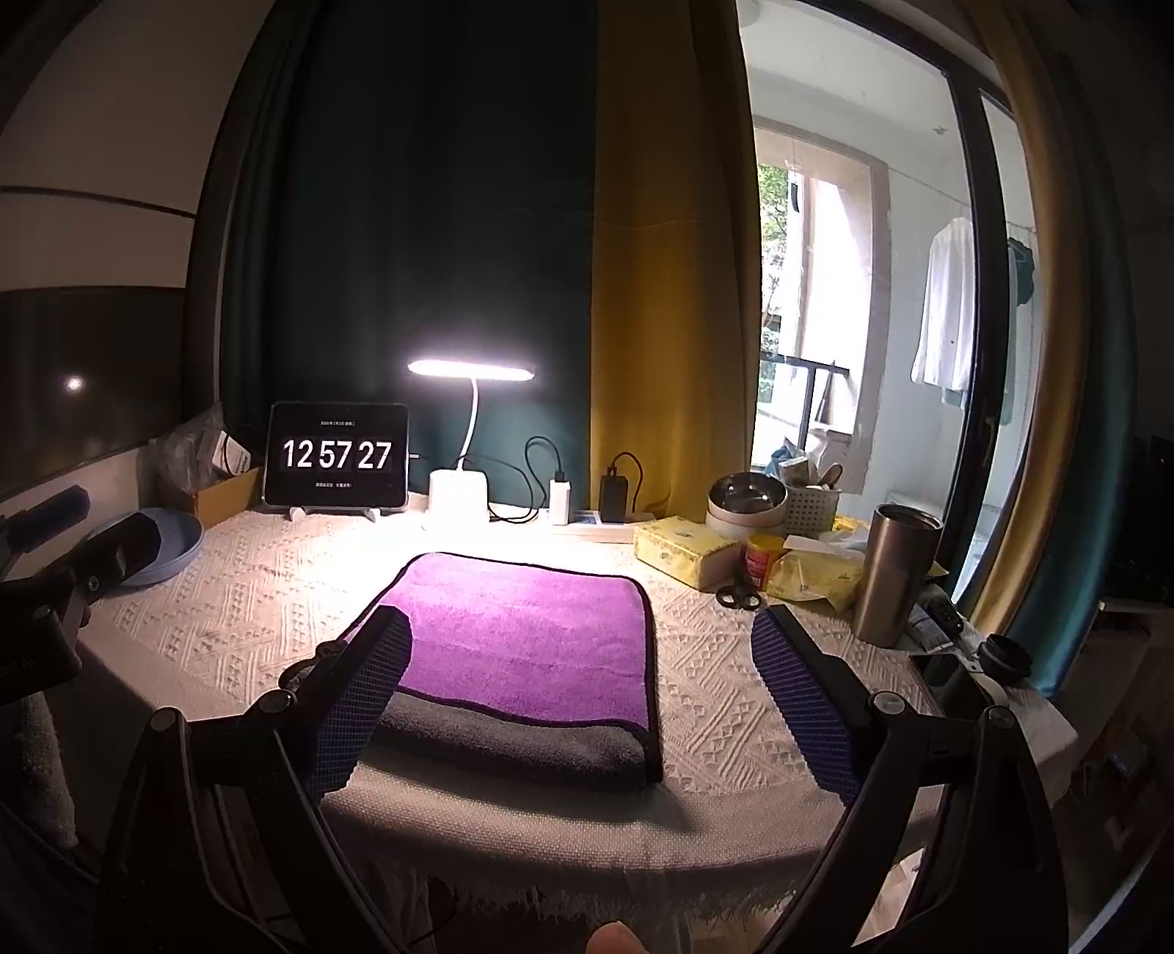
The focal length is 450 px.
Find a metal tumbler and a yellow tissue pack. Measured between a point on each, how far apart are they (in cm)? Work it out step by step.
Metal tumbler: at (902, 534), depth ~ 38.1 cm
Yellow tissue pack: at (682, 548), depth ~ 55.7 cm
Offset across the image ~ 20.8 cm
Depth offset = 55.7 - 38.1 = 17.6 cm
Total distance = sqrt(offset across the image**2 + depth offset**2) = sqrt(20.8**2 + 17.6**2) = 27.2 cm
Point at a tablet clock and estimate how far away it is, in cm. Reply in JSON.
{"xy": [332, 455], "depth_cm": 65.0}
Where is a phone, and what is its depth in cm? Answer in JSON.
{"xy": [943, 674], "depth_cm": 32.7}
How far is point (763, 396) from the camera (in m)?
2.418
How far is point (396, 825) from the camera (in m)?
0.201
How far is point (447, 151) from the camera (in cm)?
56.6
